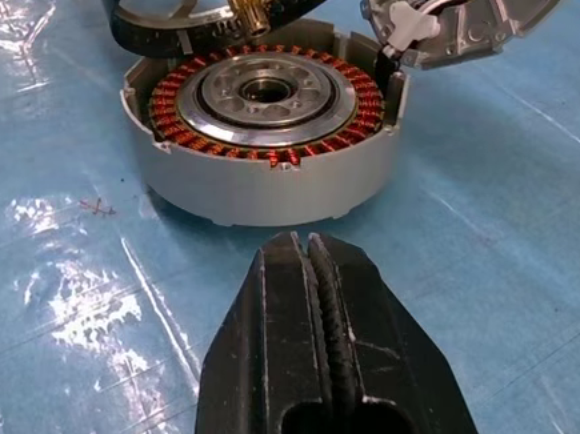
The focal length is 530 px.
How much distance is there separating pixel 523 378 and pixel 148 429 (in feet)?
0.320

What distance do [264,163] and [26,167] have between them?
97mm

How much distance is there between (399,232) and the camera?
17.5 cm

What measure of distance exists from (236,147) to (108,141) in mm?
70

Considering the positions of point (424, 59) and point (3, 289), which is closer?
point (3, 289)

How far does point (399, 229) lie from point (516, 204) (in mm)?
45

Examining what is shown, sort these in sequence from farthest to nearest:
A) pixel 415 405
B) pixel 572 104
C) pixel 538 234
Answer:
pixel 572 104 > pixel 538 234 > pixel 415 405

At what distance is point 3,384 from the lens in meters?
0.129

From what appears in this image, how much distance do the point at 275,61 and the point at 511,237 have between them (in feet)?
0.321

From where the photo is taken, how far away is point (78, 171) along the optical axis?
0.182m

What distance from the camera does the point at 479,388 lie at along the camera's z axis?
0.466 feet

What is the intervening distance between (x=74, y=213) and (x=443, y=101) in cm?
15.5

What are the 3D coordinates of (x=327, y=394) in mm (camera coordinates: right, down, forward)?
(4, 21, 63)

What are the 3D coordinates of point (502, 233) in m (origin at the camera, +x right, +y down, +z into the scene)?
(0.069, 0.005, 0.178)

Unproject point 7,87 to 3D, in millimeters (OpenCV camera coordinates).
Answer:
(-121, -56, 212)

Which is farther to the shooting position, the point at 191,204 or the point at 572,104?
the point at 572,104

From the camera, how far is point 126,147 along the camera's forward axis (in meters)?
0.193

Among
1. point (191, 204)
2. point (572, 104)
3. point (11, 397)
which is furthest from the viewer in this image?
point (572, 104)

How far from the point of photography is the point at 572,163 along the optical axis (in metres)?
0.205

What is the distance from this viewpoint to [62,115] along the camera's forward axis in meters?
0.202

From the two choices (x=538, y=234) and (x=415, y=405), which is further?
(x=538, y=234)

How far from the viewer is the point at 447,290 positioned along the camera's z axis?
0.161 m

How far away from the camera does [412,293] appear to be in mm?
160
